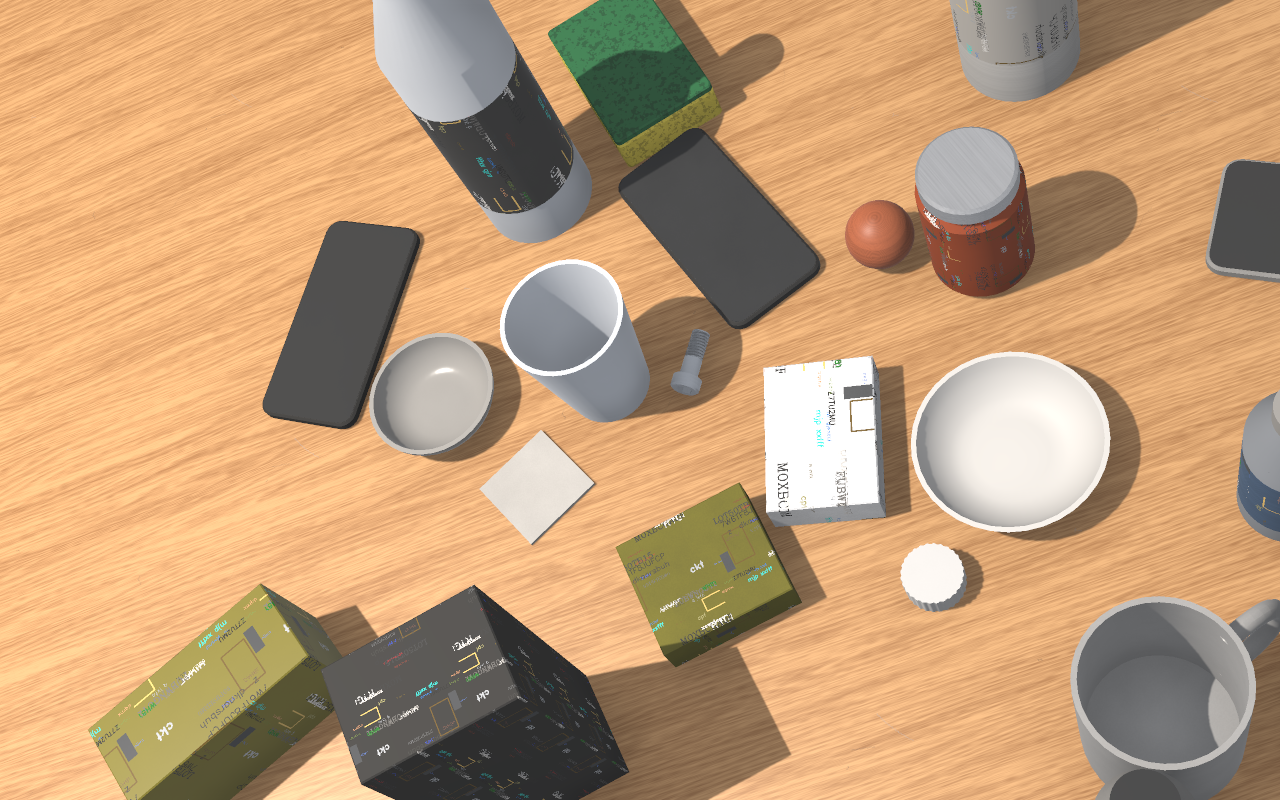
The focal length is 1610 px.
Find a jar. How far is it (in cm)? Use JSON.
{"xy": [975, 211], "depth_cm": 89.7}
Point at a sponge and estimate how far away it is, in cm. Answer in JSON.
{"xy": [635, 75], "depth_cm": 108.8}
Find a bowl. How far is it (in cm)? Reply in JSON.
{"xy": [431, 394], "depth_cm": 106.7}
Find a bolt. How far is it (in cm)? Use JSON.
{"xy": [691, 364], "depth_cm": 100.8}
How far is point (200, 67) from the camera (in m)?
1.256
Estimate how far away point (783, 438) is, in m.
0.956
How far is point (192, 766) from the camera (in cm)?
94.0
